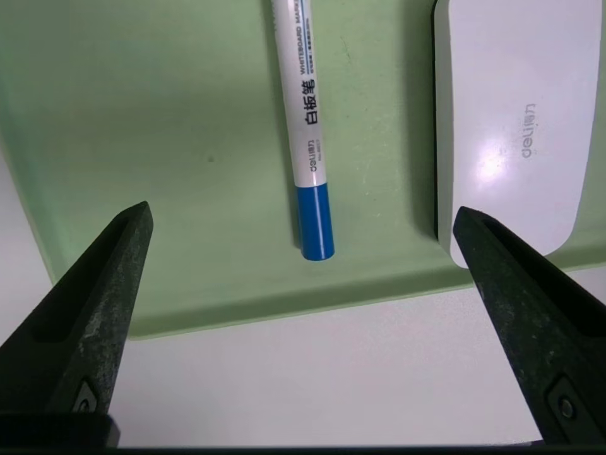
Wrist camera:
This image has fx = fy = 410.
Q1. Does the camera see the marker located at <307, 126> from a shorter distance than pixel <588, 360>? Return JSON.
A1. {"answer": false}

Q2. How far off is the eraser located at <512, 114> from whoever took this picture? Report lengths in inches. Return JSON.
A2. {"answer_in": 6.8}

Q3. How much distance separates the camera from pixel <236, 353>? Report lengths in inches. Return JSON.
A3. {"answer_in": 9.2}

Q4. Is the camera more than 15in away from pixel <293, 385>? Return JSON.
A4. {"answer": false}

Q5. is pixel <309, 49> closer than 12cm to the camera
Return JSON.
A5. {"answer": false}

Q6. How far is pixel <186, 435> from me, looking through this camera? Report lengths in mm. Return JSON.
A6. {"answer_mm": 251}

